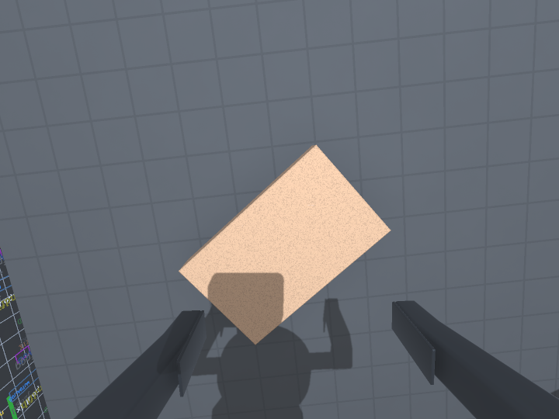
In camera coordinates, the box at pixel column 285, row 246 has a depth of 0.25m.
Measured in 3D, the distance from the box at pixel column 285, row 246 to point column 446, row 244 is 0.16m.
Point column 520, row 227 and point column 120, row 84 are 0.38m apart.
